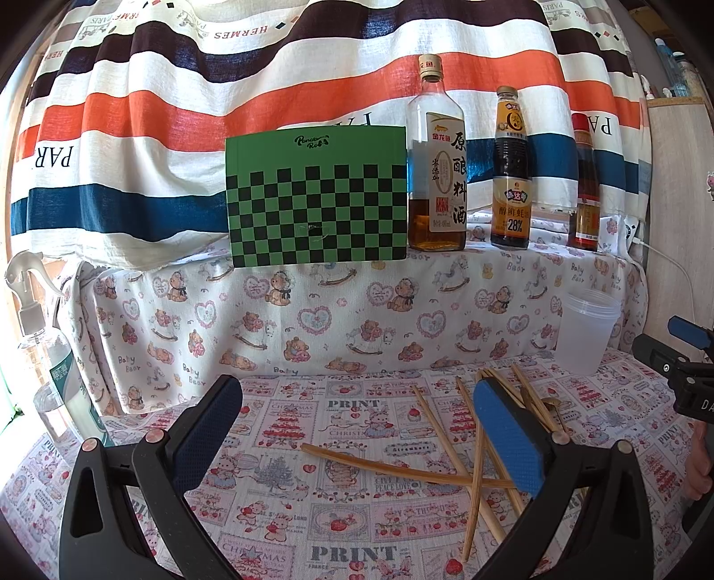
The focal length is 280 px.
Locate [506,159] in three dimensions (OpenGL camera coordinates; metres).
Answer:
(0.206, 0.189, -0.298)

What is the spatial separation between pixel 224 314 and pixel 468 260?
0.283 meters

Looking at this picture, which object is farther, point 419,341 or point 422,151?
point 419,341

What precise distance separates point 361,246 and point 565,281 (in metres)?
0.302

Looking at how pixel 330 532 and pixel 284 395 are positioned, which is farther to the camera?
pixel 284 395

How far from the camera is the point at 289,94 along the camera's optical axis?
264mm

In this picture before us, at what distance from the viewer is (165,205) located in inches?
10.20

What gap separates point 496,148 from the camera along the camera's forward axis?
0.305 metres

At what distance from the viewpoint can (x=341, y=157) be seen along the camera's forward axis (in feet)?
0.739

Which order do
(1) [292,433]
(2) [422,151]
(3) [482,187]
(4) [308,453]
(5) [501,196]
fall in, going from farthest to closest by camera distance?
(3) [482,187] > (5) [501,196] > (2) [422,151] > (1) [292,433] > (4) [308,453]

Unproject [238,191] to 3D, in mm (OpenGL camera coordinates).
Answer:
(-111, 101, -229)

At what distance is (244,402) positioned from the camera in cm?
26.9

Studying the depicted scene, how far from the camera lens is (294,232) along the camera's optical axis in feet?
0.813

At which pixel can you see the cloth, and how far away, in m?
[312,512], 0.147 m

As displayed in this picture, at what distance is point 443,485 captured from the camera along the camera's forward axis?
0.166 m

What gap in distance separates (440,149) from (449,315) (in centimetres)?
19.1

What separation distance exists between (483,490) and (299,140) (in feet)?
1.086

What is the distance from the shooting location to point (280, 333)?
0.296 m
